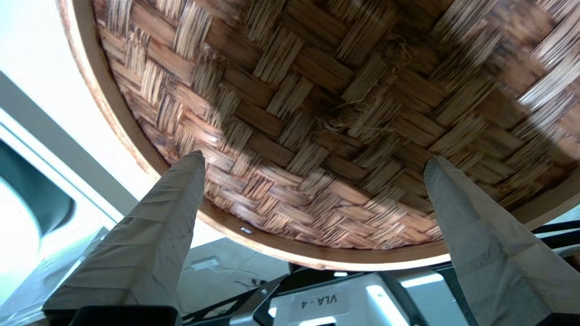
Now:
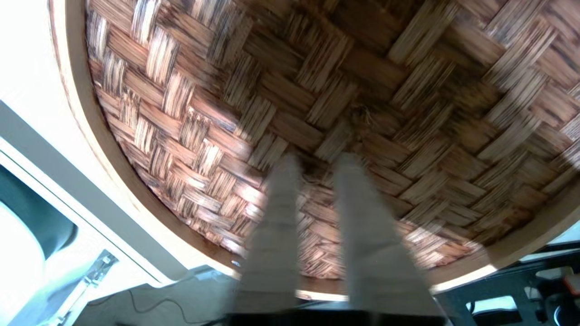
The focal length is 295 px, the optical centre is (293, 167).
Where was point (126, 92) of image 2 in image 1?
[133, 31]
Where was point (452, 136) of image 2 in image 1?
[495, 73]
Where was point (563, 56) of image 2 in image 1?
out of view
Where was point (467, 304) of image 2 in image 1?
hidden
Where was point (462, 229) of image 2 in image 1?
[491, 188]
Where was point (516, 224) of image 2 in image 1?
[548, 183]
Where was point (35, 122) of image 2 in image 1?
[29, 86]
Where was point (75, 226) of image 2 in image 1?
[72, 202]
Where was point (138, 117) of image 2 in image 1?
[146, 61]
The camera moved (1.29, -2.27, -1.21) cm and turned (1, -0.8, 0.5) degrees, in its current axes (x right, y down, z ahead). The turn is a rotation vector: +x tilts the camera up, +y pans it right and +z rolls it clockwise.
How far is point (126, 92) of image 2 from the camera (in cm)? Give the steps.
In image 1: (133, 31)
Lens distortion: small
With the camera's turn undone = (133, 31) rotated by (-1, 0.8, -0.5) degrees = (138, 40)
Shift in y = 40 - 92 = -52 px
Pixels from centre = 40 - 167 = -127 px
Depth = (focal length * move down - pixels from centre * move ahead) / shift = (295 * (-2.27) - (-127) * (-1.21)) / (-52) = (-669.65 - 153.67) / (-52) = -823.32 / (-52) = 15.8 cm
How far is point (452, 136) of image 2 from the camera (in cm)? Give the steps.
In image 1: (495, 73)
Lens distortion: small
With the camera's turn undone = (495, 73) rotated by (-1, 0.8, -0.5) degrees = (499, 76)
Shift in y = 76 - 136 = -60 px
Pixels from centre = 76 - 167 = -91 px
Depth = (focal length * move down - pixels from centre * move ahead) / shift = (295 * (-2.27) - (-91) * (-1.21)) / (-60) = (-669.65 - 110.11) / (-60) = -779.76 / (-60) = 13.0 cm
